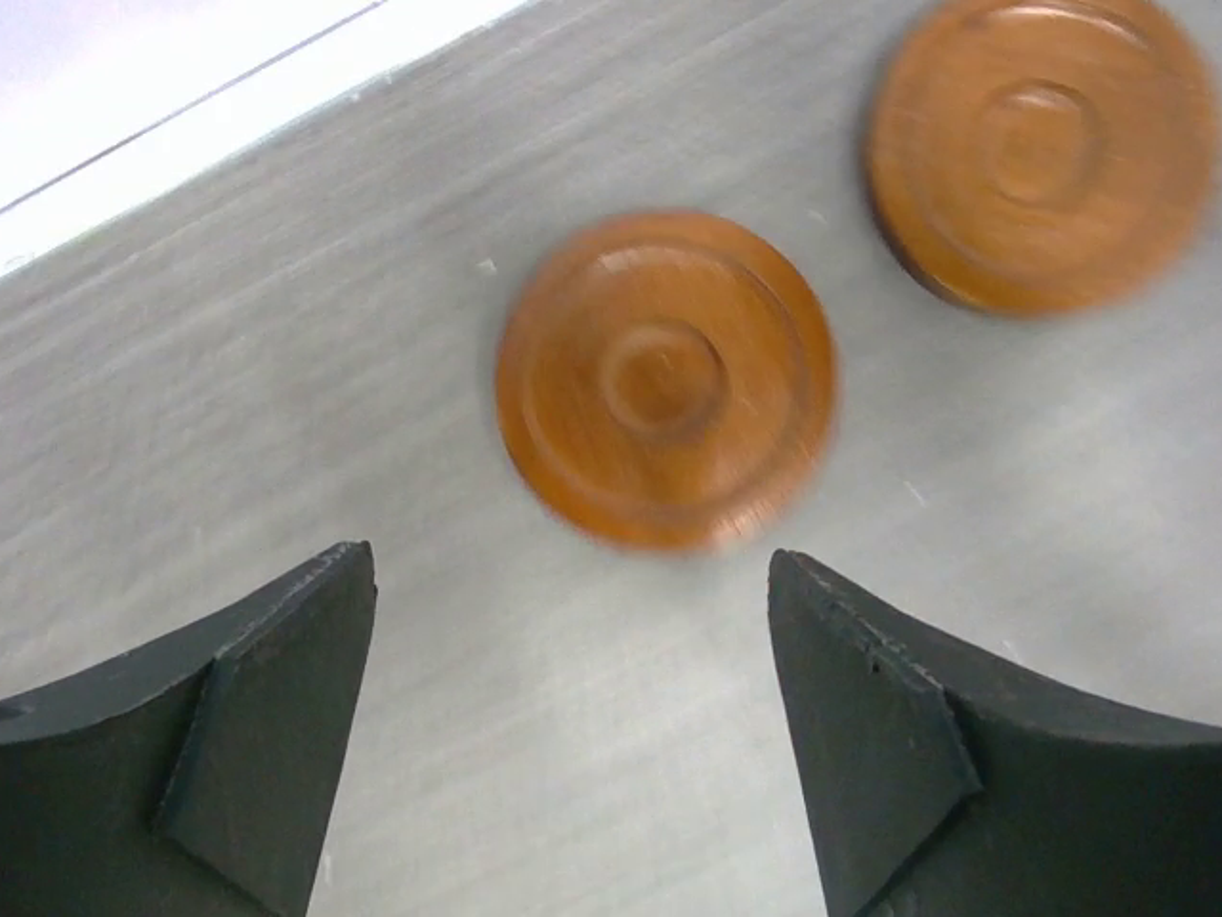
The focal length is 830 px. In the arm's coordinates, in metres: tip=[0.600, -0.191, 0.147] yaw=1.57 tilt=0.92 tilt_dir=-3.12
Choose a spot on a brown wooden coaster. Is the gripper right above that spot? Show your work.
Brown wooden coaster: at (663, 352)
Spot straight below the gripper: (586, 537)
Offset right in the image ~ 0.025 m
Offset up in the image ~ 0.059 m
Image right, in the arm's axes = (cos(yaw), sin(yaw)) = (cos(1.57), sin(1.57)) = (0.001, 1.000)
Image up, in the arm's axes = (-sin(yaw), cos(yaw)) = (-1.000, 0.001)
Move = offset right * image right + offset up * image up = 0.025 * (0.001, 1.000) + 0.059 * (-1.000, 0.001) = (-0.059, 0.025) m
Goal = tip + move = (0.600, -0.191) + (-0.059, 0.025) = (0.541, -0.166) m
Distance to move = sqrt((-0.059)**2 + 0.025**2) = 0.064 m
Lined up (within 0.02 m)? 0.064 >= 0.02, so no
